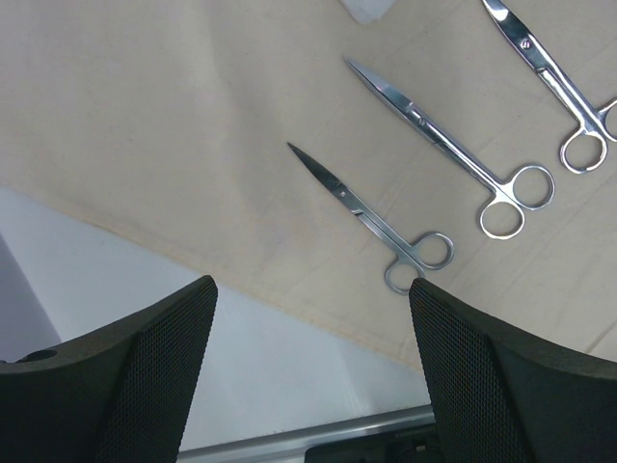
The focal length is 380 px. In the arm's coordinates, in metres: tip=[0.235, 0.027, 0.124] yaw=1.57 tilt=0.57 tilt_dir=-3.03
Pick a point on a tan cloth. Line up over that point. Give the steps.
Tan cloth: pixel (150, 113)
Where the gripper would land: (325, 216)
Gap right in the image ~ -0.112 m
Gap up in the image ~ 0.066 m
Image right, in the arm's axes = (cos(yaw), sin(yaw)) = (cos(1.57), sin(1.57)) = (0.001, 1.000)
Image up, in the arm's axes = (-sin(yaw), cos(yaw)) = (-1.000, 0.001)
Move = gap right * image right + gap up * image up = -0.112 * (0.001, 1.000) + 0.066 * (-1.000, 0.001) = (-0.066, -0.112) m
Target = tip + move = (0.235, 0.027) + (-0.066, -0.112) = (0.169, -0.085) m
Distance to move = sqrt((-0.066)**2 + (-0.112)**2) = 0.130 m
Lined up before the move (within 0.02 m)? 0.130 >= 0.02, so no
